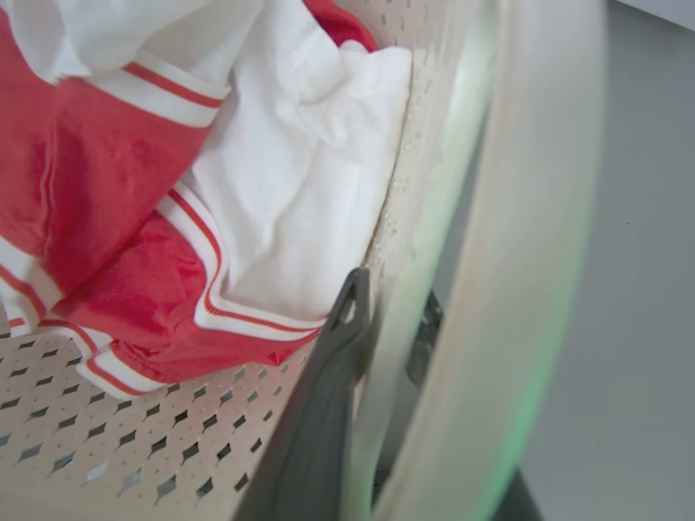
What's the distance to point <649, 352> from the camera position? roughly 36.2 cm
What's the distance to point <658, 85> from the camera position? roughly 35.1 cm
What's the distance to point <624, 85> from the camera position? roughly 35.6 cm
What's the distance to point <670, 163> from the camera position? roughly 35.6 cm
